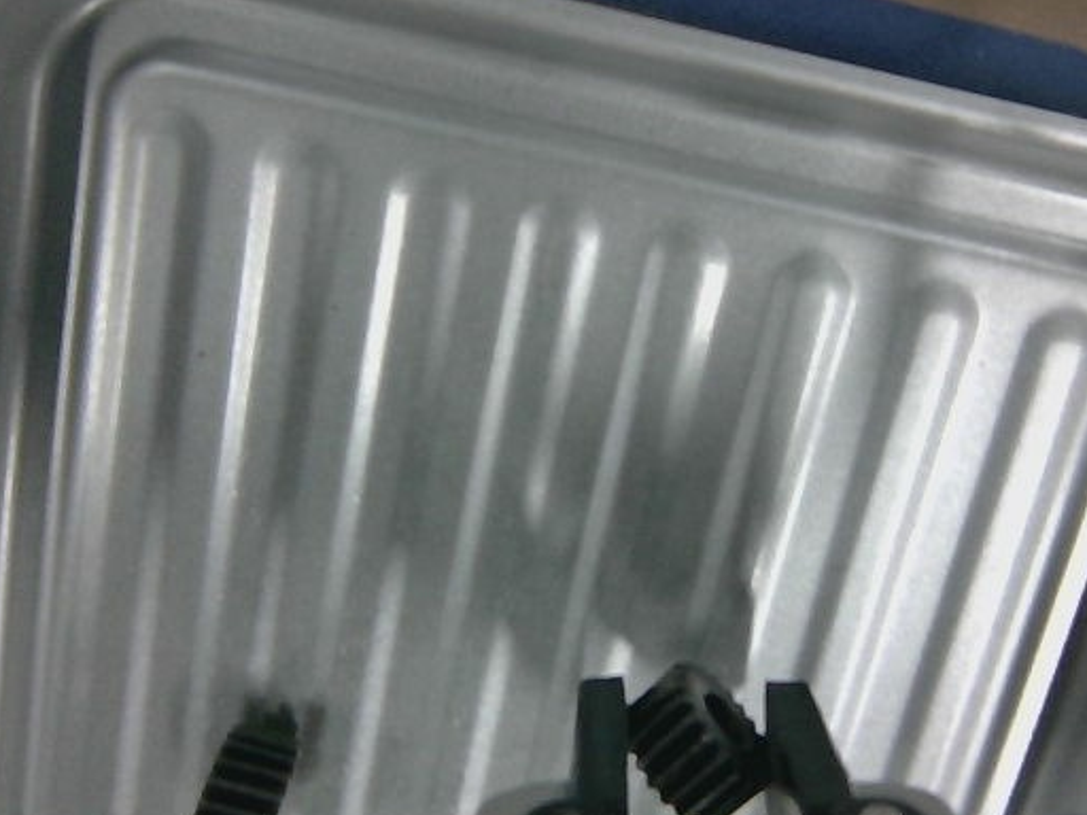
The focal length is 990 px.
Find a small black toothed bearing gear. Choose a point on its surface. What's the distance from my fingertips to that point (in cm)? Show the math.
Where the fingertips would meet: pixel (694, 744), depth: about 16.0 cm
Small black toothed bearing gear: pixel (251, 769), depth: about 16.0 cm
Ahead = object depth - fingertip depth = 16.0 - 16.0 = 0.0 cm
Right of the fingertips: about -7.2 cm
Down from the fingertips: about 0.4 cm
Straight-line distance = sqrt(ahead^2 + right^2 + down^2) = sqrt(0.0^2 + (-7.2)^2 + 0.4^2) = 7.2 cm
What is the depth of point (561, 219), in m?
0.153
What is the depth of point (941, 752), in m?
0.172
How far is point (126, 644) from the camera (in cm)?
17.0
